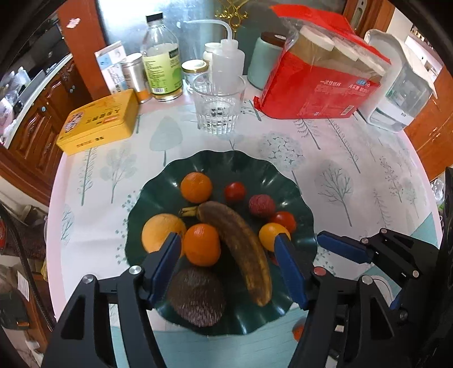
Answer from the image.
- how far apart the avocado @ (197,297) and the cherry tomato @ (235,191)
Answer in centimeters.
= 13.2
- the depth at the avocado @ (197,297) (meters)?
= 0.137
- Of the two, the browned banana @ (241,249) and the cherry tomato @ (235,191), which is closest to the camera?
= browned banana
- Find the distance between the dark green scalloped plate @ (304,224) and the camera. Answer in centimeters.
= 21.3
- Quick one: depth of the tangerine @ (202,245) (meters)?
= 0.167
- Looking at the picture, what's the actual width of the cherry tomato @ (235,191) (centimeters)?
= 2.7
